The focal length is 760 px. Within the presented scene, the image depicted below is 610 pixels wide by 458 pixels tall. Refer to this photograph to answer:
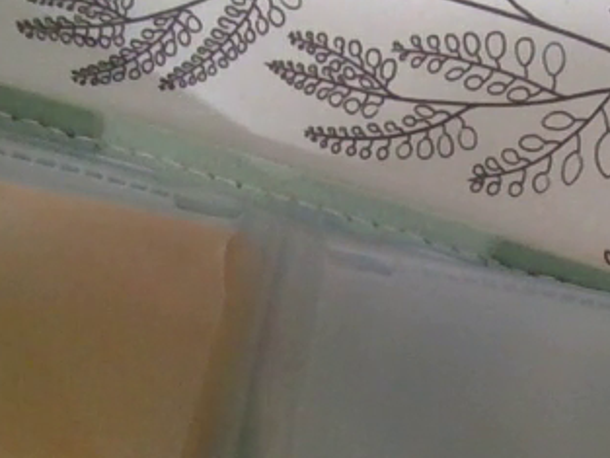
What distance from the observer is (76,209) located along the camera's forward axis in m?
0.081

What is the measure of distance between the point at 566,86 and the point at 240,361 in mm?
45

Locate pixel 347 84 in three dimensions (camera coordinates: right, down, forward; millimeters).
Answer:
(5, -15, 82)

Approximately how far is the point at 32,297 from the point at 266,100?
0.032 meters

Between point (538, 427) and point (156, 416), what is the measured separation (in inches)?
1.63

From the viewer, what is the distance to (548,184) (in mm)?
81

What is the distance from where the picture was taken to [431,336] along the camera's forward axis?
76mm

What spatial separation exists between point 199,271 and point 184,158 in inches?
0.52

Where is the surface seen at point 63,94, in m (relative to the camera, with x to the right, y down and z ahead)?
(-0.026, -0.014, 0.086)

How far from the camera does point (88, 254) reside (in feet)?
0.267

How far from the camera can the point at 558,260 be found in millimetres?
83

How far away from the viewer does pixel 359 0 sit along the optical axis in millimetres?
81

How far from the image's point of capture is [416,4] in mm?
80

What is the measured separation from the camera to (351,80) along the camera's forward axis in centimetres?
8.2

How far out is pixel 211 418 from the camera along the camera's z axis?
0.273 feet

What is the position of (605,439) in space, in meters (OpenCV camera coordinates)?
(0.032, 0.022, 0.077)

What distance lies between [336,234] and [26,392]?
0.126ft

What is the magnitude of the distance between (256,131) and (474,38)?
0.082 feet
